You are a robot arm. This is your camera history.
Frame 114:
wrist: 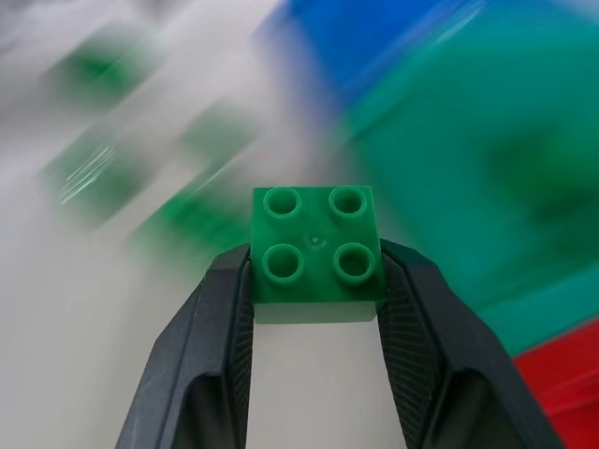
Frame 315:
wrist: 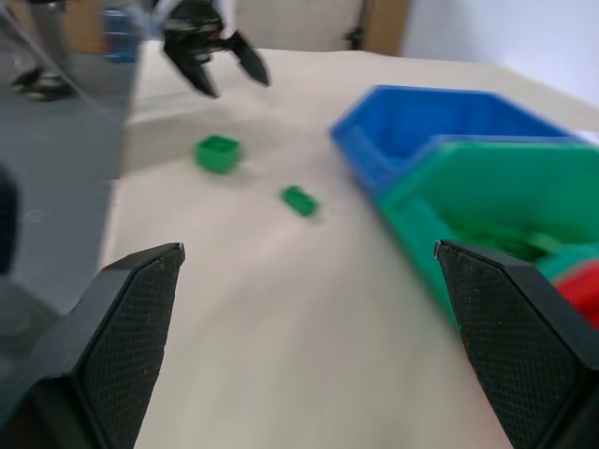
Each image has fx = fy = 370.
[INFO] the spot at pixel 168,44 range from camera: 34.2 cm.
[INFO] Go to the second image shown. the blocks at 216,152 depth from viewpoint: 32.5 cm.
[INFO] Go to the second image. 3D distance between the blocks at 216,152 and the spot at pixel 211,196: 3.9 cm.
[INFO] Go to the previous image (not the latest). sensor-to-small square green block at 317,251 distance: 8.7 cm.
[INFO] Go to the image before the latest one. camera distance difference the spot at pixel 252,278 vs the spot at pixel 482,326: 2.3 cm.
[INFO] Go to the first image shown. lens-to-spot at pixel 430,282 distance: 7.2 cm.
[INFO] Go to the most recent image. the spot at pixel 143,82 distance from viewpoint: 50.3 cm.
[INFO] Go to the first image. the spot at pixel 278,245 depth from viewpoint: 8.5 cm.
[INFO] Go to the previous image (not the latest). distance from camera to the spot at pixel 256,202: 9.5 cm.
